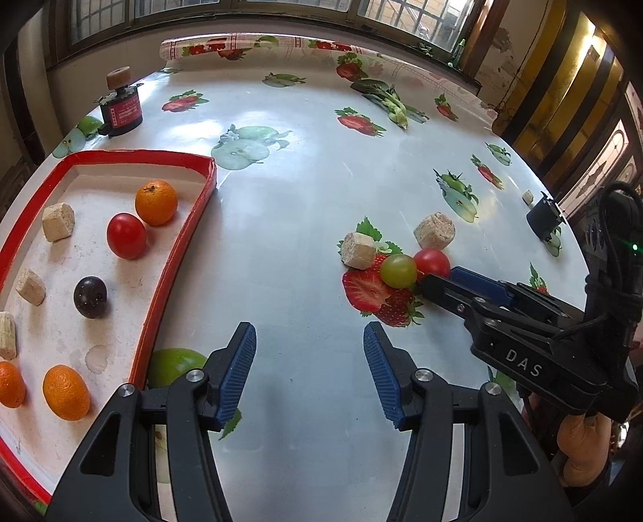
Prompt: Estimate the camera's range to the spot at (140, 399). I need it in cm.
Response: 6.2

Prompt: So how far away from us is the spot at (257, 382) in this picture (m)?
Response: 0.130

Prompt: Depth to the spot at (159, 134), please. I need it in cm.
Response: 23.3

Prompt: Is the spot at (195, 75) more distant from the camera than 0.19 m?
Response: yes

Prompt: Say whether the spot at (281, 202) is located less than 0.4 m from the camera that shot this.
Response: yes

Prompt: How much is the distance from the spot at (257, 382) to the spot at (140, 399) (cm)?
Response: 7.7

